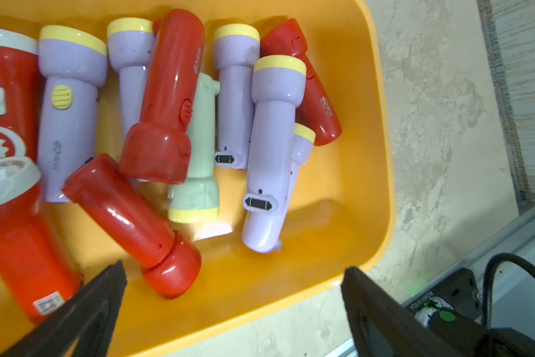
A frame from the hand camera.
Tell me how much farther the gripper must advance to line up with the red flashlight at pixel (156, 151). ~0.072 meters
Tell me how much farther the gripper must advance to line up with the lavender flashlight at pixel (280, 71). ~0.140 meters
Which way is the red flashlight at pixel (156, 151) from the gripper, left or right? left
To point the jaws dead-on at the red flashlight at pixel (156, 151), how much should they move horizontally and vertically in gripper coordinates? left by 0.053 meters, up by 0.020 meters
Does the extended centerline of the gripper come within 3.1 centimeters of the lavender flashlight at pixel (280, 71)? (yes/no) no
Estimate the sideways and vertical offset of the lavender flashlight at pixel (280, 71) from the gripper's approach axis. right by 0.038 meters, up by 0.058 meters
